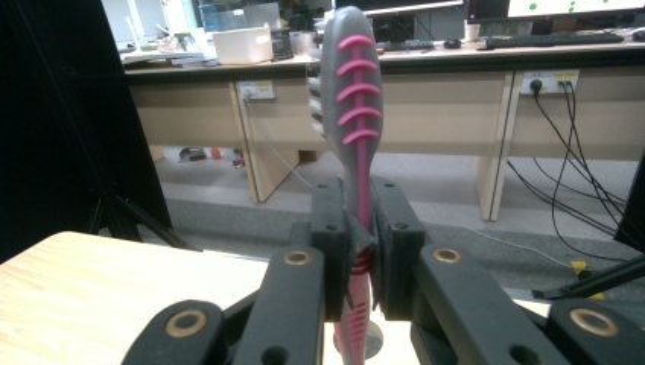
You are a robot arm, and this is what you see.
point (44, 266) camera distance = 47.7cm.
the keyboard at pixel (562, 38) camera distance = 119.5cm.
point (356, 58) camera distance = 8.2cm.
